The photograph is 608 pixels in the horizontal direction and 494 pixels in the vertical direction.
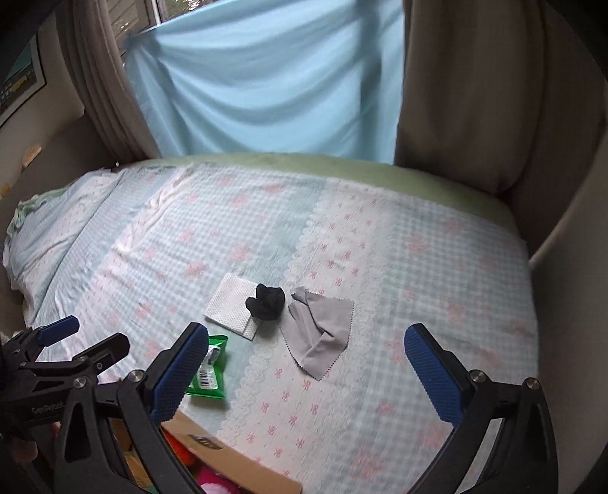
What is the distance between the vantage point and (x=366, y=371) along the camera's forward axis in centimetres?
30.5

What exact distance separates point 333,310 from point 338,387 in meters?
0.122

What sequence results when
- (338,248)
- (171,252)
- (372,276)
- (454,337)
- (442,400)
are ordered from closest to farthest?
(442,400) < (454,337) < (372,276) < (338,248) < (171,252)

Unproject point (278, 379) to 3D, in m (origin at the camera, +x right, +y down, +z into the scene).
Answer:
(-0.039, 0.181, 0.315)

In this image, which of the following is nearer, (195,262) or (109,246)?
(195,262)

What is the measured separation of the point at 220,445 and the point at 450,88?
0.804 meters

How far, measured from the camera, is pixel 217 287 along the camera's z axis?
1.370 ft

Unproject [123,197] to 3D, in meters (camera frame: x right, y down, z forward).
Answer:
(-0.725, -0.250, 0.704)

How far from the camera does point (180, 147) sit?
1.025m

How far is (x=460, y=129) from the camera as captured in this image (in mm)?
400

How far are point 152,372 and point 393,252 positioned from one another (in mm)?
414

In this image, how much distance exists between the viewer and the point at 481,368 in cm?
26.2

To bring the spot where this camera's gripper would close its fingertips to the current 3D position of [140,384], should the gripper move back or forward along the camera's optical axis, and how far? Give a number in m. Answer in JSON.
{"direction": "back", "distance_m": 0.070}

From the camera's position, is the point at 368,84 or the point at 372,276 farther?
the point at 368,84

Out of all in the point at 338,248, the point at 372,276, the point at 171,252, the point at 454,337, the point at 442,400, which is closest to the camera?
the point at 442,400

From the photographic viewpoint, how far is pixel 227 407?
0.971 feet

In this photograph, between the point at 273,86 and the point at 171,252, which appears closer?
the point at 171,252

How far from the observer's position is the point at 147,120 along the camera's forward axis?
802 mm

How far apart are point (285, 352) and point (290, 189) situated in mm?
373

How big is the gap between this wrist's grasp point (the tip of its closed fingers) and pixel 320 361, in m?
0.226

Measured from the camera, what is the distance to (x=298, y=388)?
11.99 inches

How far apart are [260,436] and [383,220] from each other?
17.69 inches

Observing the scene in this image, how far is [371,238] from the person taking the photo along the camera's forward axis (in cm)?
43.7

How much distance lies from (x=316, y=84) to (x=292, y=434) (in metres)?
0.909

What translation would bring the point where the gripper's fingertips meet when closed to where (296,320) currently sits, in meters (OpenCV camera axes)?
(-0.013, 0.061, 0.237)

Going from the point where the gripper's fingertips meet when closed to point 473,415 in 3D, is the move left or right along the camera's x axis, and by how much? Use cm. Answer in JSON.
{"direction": "right", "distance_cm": 5.2}

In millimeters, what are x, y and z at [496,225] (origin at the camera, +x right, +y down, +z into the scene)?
(454, -81, 409)
